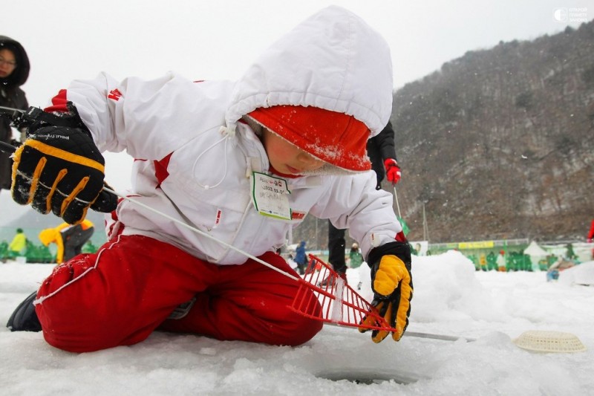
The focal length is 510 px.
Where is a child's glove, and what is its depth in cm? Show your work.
Position in the image: (60, 174)
Edges: (21, 145), (113, 209)
Size in pixels = √((113 − 21)² + (209 − 145)²) = 112 px
Physical size ≈ 14.0 cm
Depth = focal length × physical size / size in pixels = 510 × 14.0 / 112 = 63.8 cm
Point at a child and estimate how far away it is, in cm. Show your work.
Position in the image: (220, 191)
Edges: (38, 292), (389, 108)
Size in pixels = √((389 − 38)² + (292 − 108)²) = 396 px
Physical size ≈ 59.3 cm
Depth = focal length × physical size / size in pixels = 510 × 59.3 / 396 = 76.4 cm
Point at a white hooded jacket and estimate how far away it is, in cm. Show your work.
Position in the image: (229, 148)
Edges: (102, 148), (390, 104)
Size in pixels = √((390 − 102)² + (148 − 104)²) = 291 px
Physical size ≈ 43.8 cm
Depth = focal length × physical size / size in pixels = 510 × 43.8 / 291 = 76.8 cm
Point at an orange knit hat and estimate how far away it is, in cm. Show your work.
Position in the image: (319, 134)
Edges: (254, 110), (365, 151)
Size in pixels = √((365 − 254)² + (151 − 110)²) = 118 px
Physical size ≈ 16.5 cm
Depth = focal length × physical size / size in pixels = 510 × 16.5 / 118 = 71.3 cm
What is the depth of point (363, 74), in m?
0.693
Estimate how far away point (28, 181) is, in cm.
62.7
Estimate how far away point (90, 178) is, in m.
0.638
